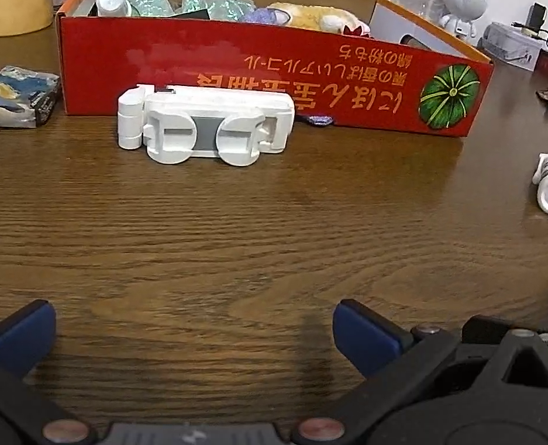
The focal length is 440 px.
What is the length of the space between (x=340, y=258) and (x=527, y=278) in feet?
0.40

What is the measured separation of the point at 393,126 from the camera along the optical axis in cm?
32.7

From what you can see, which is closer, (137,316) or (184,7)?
(137,316)

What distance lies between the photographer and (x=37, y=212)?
189 mm

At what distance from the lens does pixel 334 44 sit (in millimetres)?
268

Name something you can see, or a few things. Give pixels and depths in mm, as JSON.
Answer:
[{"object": "red cardboard box", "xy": [259, 77], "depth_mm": 274}, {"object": "white folding plastic holder", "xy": [206, 127], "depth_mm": 238}, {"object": "blue snack packet", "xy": [16, 97], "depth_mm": 245}]

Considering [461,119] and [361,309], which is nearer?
[361,309]

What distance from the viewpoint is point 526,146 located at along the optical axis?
0.39 meters

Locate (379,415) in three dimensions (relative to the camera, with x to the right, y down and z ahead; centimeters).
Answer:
(1.9, 3.3, 6.9)

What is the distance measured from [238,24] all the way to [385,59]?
0.353 ft

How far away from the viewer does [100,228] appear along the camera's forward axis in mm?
191

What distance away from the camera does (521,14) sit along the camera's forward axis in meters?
0.73

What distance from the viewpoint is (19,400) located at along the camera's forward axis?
0.06m

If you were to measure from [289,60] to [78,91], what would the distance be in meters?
0.14

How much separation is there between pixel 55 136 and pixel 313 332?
0.19m

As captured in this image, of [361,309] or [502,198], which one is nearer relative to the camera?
[361,309]

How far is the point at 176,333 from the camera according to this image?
15.8 centimetres

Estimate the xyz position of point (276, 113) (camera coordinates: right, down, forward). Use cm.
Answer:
(0.2, -6.4, 25.2)
